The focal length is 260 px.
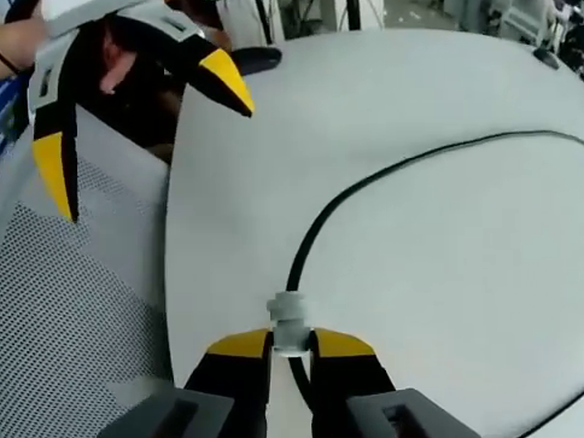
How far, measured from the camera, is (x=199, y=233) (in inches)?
8.74

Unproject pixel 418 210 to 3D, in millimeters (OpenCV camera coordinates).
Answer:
(109, -6, 203)

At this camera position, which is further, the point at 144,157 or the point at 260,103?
the point at 260,103

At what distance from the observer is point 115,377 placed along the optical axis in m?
0.15

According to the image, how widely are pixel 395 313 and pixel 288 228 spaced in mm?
109

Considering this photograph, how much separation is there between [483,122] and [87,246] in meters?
0.47

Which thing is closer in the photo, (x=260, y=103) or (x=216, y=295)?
(x=216, y=295)

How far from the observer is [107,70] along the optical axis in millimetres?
137

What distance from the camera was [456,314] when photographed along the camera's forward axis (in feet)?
0.51

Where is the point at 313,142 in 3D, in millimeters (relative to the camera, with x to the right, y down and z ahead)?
(22, -79, 257)

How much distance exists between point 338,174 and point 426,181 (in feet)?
0.28

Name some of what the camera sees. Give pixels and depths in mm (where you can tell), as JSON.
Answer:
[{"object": "cable", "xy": [338, 200]}, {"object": "gland", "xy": [290, 313], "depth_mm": 114}]

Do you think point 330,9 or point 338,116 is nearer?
point 338,116

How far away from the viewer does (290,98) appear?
1.000 ft

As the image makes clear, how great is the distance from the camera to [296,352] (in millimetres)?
109

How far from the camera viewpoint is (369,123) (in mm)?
262

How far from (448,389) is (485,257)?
4.38 inches

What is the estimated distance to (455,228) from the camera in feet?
0.62
